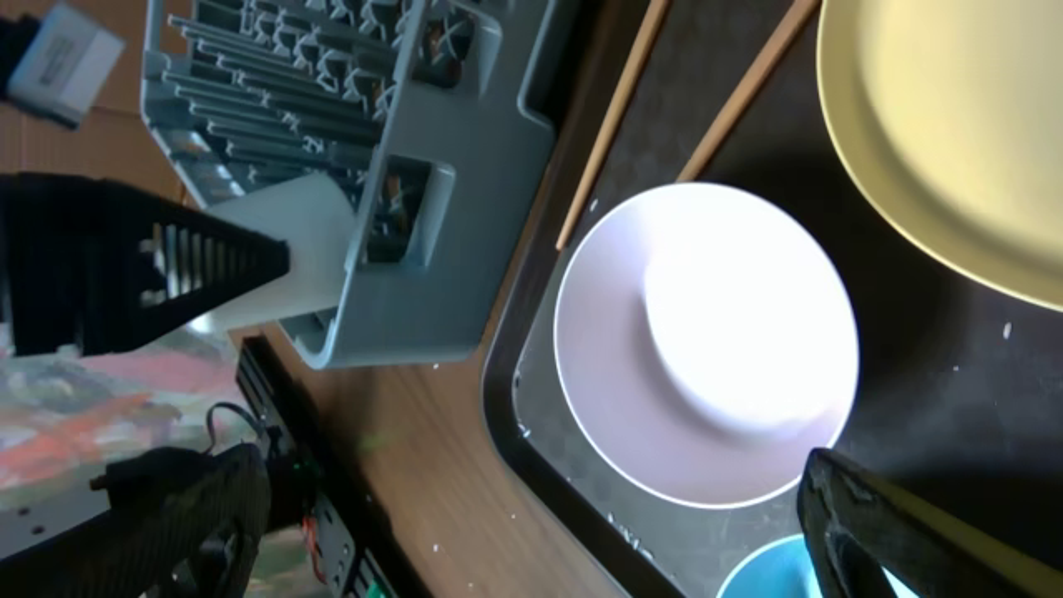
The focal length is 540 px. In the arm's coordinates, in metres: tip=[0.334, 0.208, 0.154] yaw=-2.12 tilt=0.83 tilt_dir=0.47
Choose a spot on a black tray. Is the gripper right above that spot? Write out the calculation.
Black tray: pixel (954, 429)
Where the gripper would land: (803, 378)
Offset right in the image ≈ 0.046 m
Offset up in the image ≈ -0.012 m
Image right, in the arm's axes = (cos(yaw), sin(yaw)) = (cos(-2.12), sin(-2.12)) = (-0.522, -0.853)
Image up, in the arm's axes = (-sin(yaw), cos(yaw)) = (0.853, -0.522)
Move = offset right * image right + offset up * image up = 0.046 * (-0.522, -0.853) + (-0.012) * (0.853, -0.522) = (-0.034, -0.033) m
Target = tip + move = (0.334, 0.208) + (-0.034, -0.033) = (0.300, 0.175) m
Length of the move = sqrt((-0.034)^2 + (-0.033)^2) = 0.047 m
Lined up (within 0.02 m)? 0.047 >= 0.02, so no
